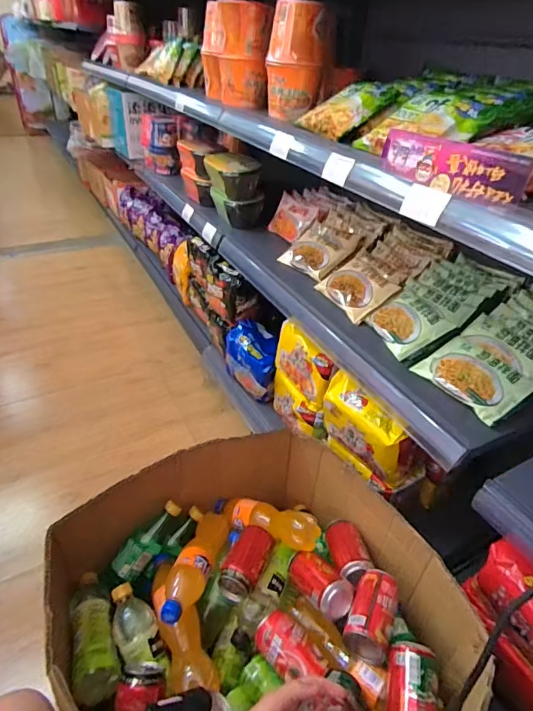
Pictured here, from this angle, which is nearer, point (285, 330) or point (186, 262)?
point (285, 330)

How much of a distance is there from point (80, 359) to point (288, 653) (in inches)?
51.12

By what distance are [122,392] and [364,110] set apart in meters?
1.112

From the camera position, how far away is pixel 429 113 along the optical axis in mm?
680

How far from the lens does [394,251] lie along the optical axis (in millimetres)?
1024

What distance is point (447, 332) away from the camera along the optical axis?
0.800 metres

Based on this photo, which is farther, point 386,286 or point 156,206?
point 156,206

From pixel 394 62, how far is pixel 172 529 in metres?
1.203

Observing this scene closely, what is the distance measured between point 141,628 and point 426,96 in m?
0.976

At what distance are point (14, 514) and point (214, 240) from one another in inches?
36.23

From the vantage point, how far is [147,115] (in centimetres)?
179.2

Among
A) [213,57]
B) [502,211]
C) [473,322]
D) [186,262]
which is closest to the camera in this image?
[502,211]

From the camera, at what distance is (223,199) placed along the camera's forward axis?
123.5 centimetres

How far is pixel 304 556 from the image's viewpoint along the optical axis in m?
0.737

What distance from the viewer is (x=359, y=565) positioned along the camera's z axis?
28.42 inches

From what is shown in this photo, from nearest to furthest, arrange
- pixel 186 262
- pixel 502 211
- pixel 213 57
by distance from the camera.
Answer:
pixel 502 211
pixel 213 57
pixel 186 262

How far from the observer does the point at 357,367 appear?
32.57 inches

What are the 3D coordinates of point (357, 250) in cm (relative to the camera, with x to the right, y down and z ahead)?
(22.1, -25.6, 104.7)

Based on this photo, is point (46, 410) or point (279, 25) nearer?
point (279, 25)

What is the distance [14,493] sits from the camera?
1.152 metres

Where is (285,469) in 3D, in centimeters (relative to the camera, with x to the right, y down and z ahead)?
(4.1, 24.2, 91.3)

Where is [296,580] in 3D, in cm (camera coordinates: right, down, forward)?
(5.0, 37.8, 72.2)

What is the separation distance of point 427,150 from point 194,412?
1.031 m
